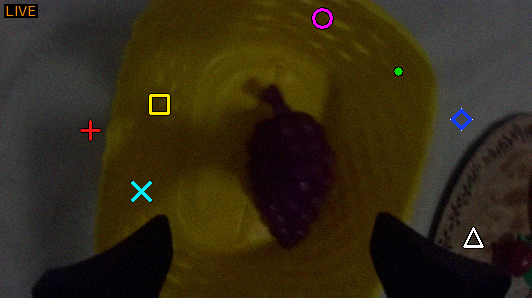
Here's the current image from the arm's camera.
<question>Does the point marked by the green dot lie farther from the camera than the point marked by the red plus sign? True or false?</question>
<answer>False.</answer>
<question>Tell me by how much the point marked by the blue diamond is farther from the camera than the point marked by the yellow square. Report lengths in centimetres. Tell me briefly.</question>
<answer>by 6 centimetres</answer>
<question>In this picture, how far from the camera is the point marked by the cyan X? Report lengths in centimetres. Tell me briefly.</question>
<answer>That's 21 centimetres.</answer>
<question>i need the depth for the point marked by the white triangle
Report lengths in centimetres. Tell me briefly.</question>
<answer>29 centimetres from the camera.</answer>
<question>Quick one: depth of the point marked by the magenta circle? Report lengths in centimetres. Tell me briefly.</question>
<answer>20 centimetres.</answer>
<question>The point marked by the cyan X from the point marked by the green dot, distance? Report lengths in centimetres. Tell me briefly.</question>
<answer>They're about 20 centimetres apart.</answer>
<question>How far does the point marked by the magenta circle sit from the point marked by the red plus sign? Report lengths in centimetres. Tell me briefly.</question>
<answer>roughly 23 centimetres</answer>
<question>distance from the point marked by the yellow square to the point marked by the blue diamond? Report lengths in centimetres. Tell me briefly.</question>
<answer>It's about 30 centimetres.</answer>
